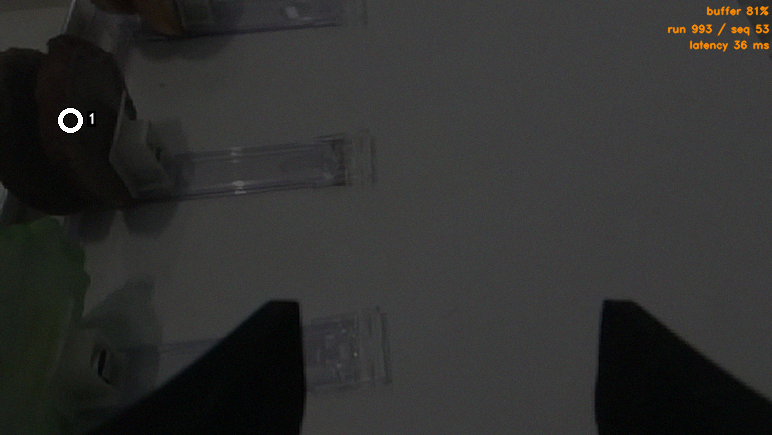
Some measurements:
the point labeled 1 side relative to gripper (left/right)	left
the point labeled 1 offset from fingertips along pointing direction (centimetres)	22.0
